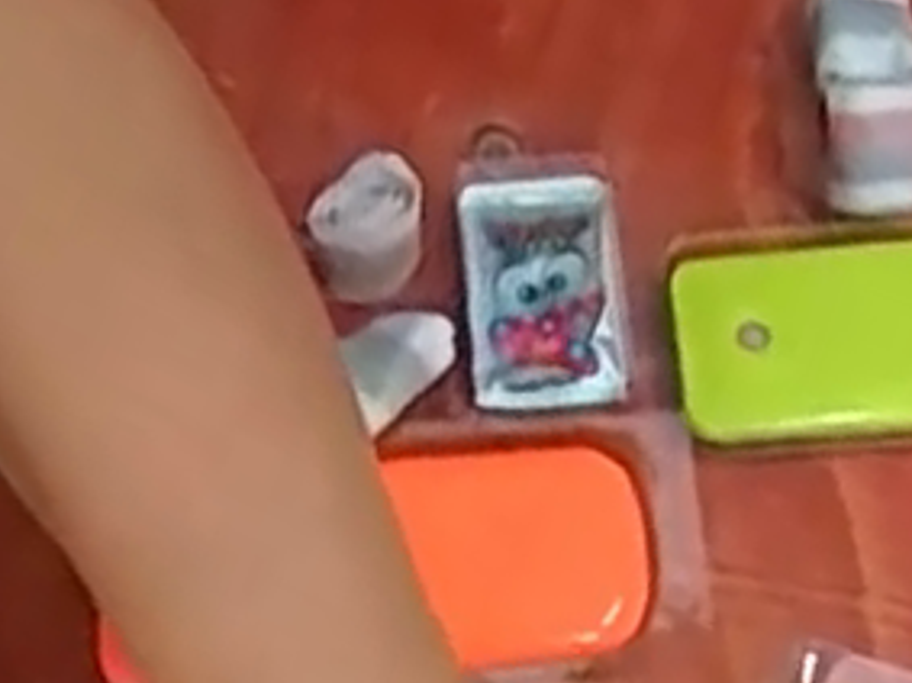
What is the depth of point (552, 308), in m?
0.42
